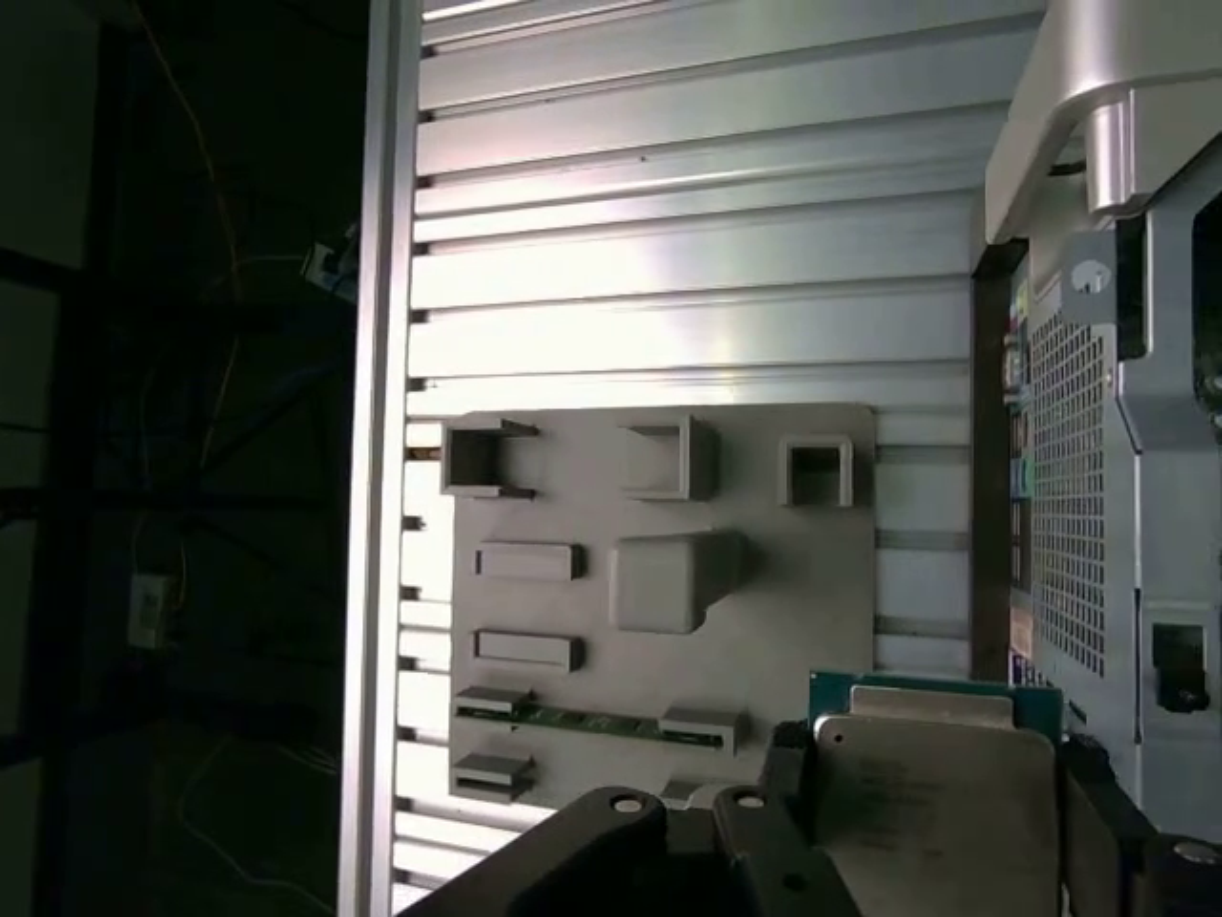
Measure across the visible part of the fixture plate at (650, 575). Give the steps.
Real size: about 20.0 cm
Edges: (453, 605), (873, 605)
Size in the image = 873 - 453 = 420 px
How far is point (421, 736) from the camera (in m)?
0.391
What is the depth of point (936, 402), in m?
0.320
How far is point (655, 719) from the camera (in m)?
0.347
